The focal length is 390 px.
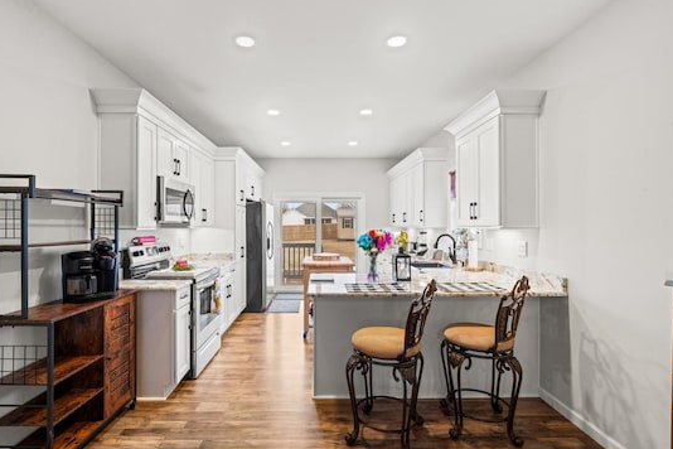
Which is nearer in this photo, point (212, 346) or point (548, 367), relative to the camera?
point (548, 367)

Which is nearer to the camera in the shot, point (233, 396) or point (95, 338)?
point (95, 338)

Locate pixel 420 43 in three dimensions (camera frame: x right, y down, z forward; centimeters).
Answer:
(62, -135, 296)

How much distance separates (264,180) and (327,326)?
486cm

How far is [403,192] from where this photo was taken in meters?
6.53

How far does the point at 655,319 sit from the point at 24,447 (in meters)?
3.43

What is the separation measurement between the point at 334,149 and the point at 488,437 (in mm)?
5074

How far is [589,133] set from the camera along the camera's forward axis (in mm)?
2647

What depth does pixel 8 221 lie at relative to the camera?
220 centimetres

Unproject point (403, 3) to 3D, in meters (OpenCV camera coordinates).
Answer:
(0.41, -1.35, 2.42)

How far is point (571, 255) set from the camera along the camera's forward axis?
284 centimetres

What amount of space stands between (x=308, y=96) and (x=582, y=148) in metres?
2.52

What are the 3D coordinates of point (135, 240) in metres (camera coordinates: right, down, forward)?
(-1.92, 0.15, 3.64)

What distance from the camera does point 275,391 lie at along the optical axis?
3250mm

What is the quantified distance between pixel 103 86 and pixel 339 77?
2.01m

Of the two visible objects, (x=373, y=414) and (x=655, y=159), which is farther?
(x=373, y=414)

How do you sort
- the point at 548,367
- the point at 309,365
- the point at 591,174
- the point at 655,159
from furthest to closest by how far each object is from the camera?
the point at 309,365, the point at 548,367, the point at 591,174, the point at 655,159

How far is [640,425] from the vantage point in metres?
2.27

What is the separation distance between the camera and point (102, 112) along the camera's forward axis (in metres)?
3.06

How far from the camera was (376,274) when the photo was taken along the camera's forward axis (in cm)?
363

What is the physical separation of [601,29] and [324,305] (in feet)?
8.64

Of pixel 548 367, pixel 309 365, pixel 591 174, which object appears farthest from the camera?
pixel 309 365

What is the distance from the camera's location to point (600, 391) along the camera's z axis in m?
2.57
